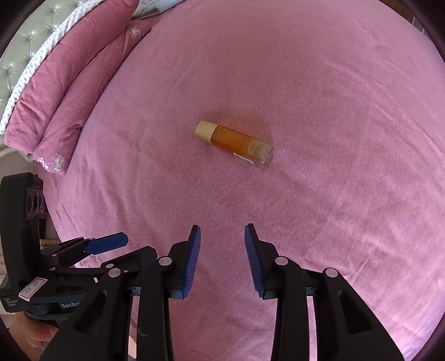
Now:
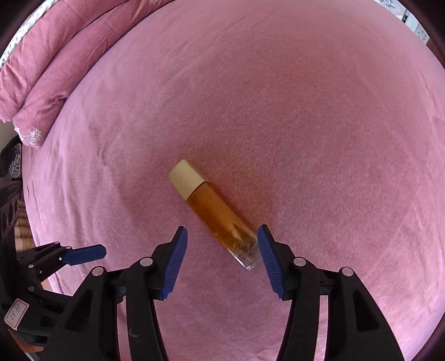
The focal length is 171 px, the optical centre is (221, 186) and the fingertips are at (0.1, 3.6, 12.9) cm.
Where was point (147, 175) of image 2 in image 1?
[177, 143]
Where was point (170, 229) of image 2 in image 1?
[203, 171]
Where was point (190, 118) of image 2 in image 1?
[198, 100]
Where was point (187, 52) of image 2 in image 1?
[180, 64]
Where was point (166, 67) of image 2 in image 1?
[169, 78]
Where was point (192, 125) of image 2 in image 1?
[200, 104]
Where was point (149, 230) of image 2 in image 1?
[187, 177]
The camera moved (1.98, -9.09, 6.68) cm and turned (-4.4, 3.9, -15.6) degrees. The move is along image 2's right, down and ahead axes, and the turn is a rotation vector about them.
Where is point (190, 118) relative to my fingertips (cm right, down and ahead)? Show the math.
Same point in image 1: (198, 100)
Lens distortion: too large to triangulate
Depth ≈ 16.7 cm
Right of the camera ≈ -3.2 cm
Down from the camera ≈ -7.1 cm
Offset = (right, down, depth) - fingertips = (-3.2, -7.1, 16.7) - (0.1, 3.6, 12.9) = (-3.3, -10.7, 3.8) cm
Is that point where the fingertips would close? no
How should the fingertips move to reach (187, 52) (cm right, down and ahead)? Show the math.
Same point in image 1: (180, 64)
Lens distortion: too large to triangulate
Depth ≈ 18.3 cm
Right of the camera ≈ -4.8 cm
Down from the camera ≈ -19.0 cm
Offset = (right, down, depth) - fingertips = (-4.8, -19.0, 18.3) - (0.1, 3.6, 12.9) = (-4.9, -22.6, 5.4) cm
Is that point where the fingertips would close? no
